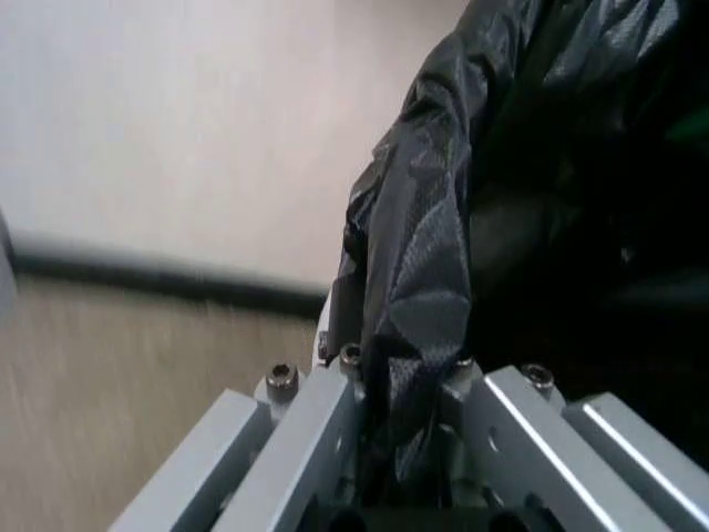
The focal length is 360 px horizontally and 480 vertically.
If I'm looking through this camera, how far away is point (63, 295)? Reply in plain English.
The distance from the camera to point (63, 295) is 51.1 cm.
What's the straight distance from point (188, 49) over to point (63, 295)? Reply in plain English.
Straight-line distance, point (188, 49) to point (63, 295): 34.4 cm.
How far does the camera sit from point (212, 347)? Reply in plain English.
Point (212, 347) lies at roughly 50.2 cm from the camera.
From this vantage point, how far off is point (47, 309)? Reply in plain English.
Along the camera's viewing axis, point (47, 309) is 50.0 cm out.
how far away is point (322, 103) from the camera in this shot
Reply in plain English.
Measured from the camera, point (322, 103) is 40.2 cm away.
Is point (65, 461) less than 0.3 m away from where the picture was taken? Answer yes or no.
No
